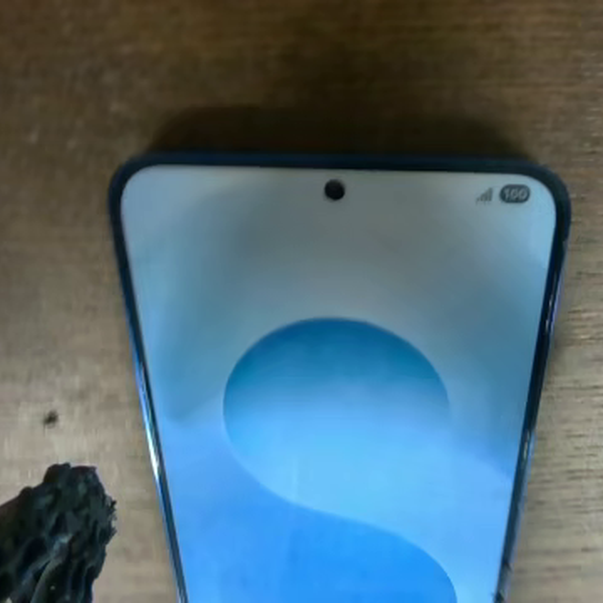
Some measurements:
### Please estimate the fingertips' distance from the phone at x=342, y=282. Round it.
4 centimeters

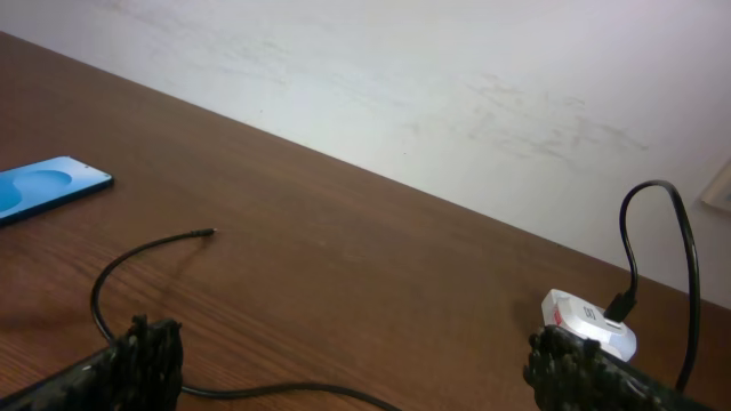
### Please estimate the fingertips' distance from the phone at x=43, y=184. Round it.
43 centimeters

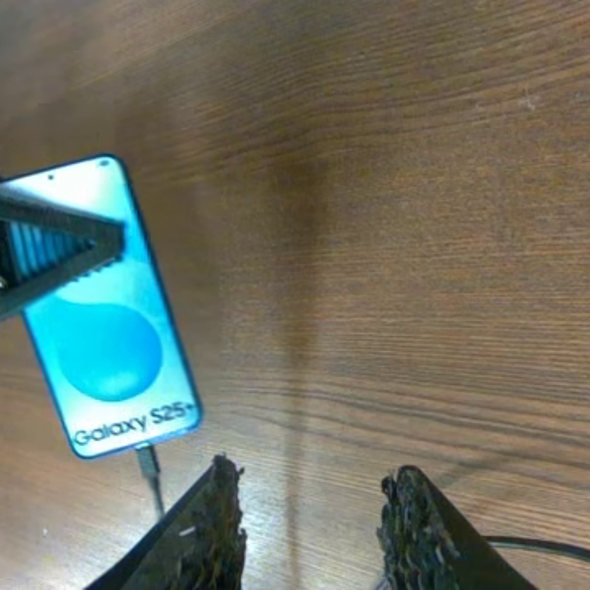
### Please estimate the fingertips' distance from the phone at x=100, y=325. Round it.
22 centimeters

